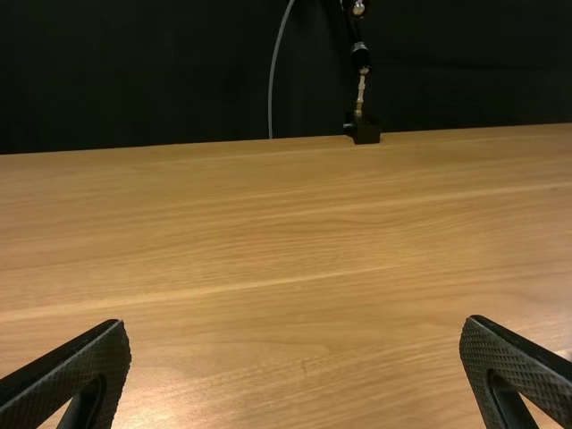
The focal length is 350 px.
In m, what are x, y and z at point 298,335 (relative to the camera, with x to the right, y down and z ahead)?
(0.008, 0.094, 0.267)

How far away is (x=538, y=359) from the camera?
0.208 ft

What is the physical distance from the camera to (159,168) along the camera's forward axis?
0.502m

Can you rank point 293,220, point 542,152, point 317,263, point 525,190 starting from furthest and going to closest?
1. point 542,152
2. point 525,190
3. point 293,220
4. point 317,263

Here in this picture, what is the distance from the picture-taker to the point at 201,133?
65.9 centimetres

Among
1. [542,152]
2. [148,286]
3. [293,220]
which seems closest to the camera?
[148,286]

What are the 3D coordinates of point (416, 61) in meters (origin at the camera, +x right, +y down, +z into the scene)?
(0.254, -0.301, 0.690)

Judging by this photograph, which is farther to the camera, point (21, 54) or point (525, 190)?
point (21, 54)

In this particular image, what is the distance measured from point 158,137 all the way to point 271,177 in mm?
283

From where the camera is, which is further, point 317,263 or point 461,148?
point 461,148

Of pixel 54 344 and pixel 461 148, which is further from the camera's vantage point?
pixel 461 148

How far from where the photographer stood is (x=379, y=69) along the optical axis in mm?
684

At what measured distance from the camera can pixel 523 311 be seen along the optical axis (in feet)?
0.957

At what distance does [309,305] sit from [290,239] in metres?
0.092

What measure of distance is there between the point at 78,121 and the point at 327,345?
0.580 metres

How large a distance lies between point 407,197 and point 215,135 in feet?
1.265

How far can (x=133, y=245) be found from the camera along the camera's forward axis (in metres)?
0.354

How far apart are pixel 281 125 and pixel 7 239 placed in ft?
1.535

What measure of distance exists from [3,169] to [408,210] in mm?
558

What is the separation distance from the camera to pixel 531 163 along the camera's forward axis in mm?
552

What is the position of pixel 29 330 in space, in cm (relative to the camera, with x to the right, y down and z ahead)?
(-19.8, 9.0, 26.4)

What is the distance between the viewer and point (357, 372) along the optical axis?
24.1cm

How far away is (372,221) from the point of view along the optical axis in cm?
40.1
